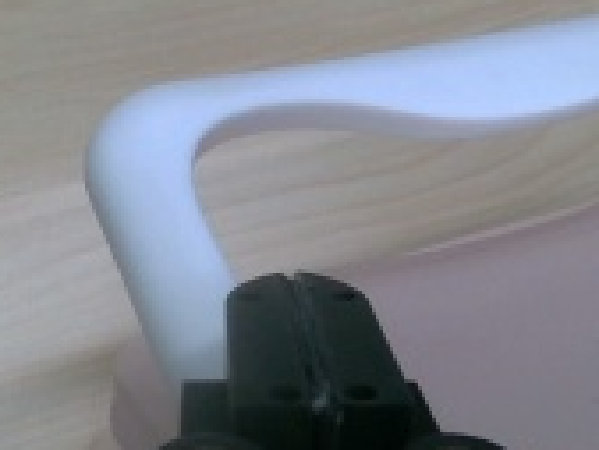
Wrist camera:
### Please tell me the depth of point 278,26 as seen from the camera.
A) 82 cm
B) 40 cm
B)

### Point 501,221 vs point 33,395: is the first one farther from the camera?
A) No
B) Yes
B)

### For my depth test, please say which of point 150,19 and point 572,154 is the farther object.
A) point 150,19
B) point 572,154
B)

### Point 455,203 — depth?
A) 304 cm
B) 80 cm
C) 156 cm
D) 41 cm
D)

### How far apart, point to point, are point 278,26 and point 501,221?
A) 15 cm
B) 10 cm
A)

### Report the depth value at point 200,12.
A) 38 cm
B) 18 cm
A)

